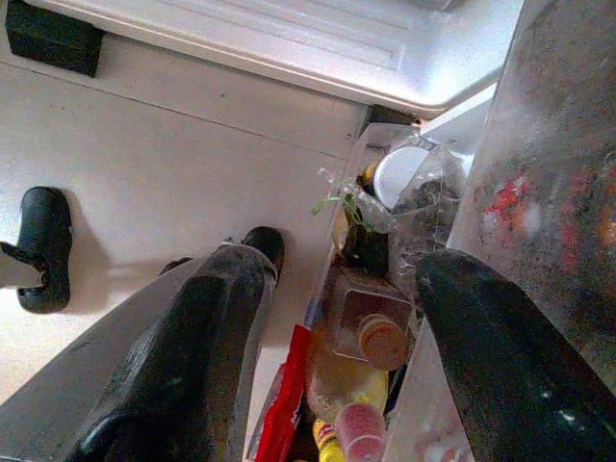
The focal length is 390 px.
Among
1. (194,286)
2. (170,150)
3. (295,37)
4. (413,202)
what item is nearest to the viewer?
(194,286)

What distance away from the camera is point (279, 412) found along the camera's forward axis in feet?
1.790

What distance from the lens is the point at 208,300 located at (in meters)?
0.072

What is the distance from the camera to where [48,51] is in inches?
22.31

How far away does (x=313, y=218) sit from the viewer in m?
0.631

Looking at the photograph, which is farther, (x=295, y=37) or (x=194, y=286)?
(x=295, y=37)

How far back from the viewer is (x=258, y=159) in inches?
24.39

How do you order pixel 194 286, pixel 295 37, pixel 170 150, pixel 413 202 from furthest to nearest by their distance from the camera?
pixel 170 150
pixel 295 37
pixel 413 202
pixel 194 286

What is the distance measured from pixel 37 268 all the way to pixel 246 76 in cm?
43.4

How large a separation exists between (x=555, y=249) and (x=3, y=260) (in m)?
0.673

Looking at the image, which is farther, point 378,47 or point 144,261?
point 144,261

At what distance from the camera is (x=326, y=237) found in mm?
638

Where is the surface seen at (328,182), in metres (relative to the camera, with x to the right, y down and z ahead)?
(0.032, -0.075, 0.630)

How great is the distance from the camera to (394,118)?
1.922 feet

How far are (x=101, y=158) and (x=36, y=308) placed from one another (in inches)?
10.09

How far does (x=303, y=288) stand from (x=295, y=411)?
188 mm

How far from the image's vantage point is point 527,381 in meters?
0.062

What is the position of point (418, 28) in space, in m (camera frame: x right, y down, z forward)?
(0.144, -0.266, 0.512)

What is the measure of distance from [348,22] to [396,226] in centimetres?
28.1

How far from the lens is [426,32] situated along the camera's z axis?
51.1 centimetres

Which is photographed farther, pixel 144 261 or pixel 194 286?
pixel 144 261

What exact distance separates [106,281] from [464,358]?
648 mm

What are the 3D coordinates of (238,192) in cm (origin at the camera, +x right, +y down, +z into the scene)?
(-11.3, -5.9, 61.9)
